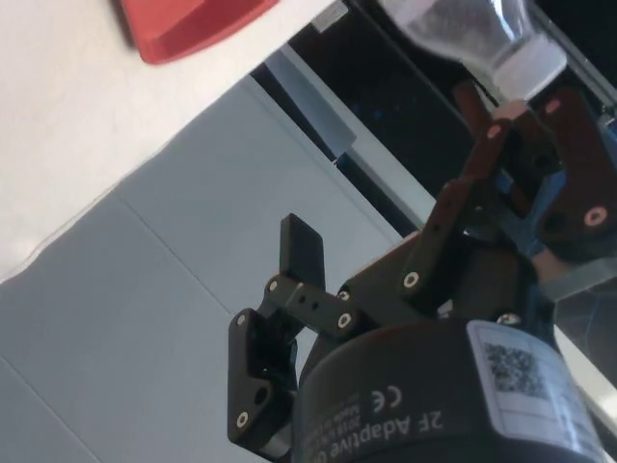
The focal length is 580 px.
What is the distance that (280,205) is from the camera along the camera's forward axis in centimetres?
133.5

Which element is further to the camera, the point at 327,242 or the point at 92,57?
the point at 327,242

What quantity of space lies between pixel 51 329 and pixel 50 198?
76.1 cm

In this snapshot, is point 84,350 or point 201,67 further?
point 84,350

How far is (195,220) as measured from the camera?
1.309 meters

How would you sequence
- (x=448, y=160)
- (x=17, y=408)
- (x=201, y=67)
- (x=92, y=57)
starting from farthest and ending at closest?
(x=448, y=160) > (x=17, y=408) > (x=201, y=67) > (x=92, y=57)

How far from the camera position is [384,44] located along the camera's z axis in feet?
7.325

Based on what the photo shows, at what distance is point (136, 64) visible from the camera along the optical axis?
1.625ft

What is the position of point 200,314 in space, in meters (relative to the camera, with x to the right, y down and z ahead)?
(-0.243, 0.161, 1.292)

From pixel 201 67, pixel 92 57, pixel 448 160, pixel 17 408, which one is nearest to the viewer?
pixel 92 57

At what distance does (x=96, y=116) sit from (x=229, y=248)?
0.804 meters

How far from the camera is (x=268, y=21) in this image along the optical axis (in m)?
0.645

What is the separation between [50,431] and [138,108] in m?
0.924

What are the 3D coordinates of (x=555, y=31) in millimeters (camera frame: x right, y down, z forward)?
(750, -644, 1807)

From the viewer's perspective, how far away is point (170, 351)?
1277mm

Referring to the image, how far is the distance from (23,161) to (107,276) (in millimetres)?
830

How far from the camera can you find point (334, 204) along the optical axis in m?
1.350

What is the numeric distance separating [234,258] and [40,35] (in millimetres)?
960

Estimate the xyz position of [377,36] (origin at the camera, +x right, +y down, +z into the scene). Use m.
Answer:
(0.256, -0.786, 2.251)

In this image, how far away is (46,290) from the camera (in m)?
1.260

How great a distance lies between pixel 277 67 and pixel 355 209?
0.424m

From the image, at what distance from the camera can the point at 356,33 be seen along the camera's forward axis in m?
2.241

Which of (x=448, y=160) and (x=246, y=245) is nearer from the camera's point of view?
(x=246, y=245)
